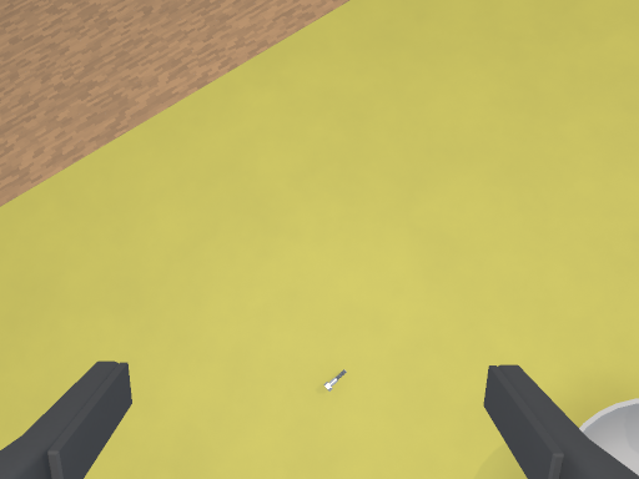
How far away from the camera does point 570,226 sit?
0.37 metres

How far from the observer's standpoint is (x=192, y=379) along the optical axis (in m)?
0.36

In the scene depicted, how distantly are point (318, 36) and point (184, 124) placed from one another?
167mm

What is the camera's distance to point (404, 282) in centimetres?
36.9

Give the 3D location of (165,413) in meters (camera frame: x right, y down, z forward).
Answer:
(-0.125, 0.141, 0.351)

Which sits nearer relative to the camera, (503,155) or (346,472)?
(346,472)

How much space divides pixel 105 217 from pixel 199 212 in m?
0.09

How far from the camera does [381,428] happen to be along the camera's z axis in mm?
336

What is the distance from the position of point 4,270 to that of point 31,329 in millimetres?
66

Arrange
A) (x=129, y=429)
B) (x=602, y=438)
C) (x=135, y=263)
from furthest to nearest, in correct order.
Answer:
(x=135, y=263)
(x=129, y=429)
(x=602, y=438)

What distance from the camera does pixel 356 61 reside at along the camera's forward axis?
0.44 metres

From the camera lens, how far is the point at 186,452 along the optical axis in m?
0.34

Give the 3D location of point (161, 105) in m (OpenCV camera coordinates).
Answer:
(-0.561, -0.476, 1.540)

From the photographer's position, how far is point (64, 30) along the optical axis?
1.68 metres

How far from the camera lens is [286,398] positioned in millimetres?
348

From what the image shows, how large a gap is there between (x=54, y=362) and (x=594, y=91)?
54.7 centimetres

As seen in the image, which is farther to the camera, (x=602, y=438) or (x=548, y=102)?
(x=548, y=102)
